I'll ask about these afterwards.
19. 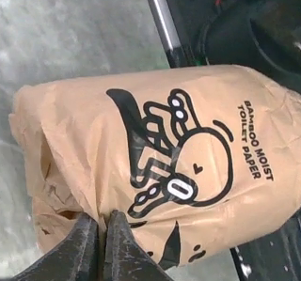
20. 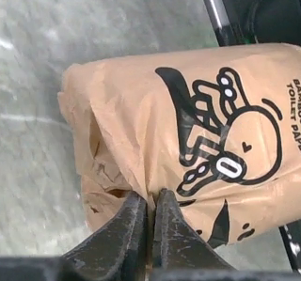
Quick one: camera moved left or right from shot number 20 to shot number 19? Right.
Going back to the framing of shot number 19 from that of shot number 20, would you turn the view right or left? Right.
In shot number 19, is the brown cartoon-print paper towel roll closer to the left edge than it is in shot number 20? Yes.
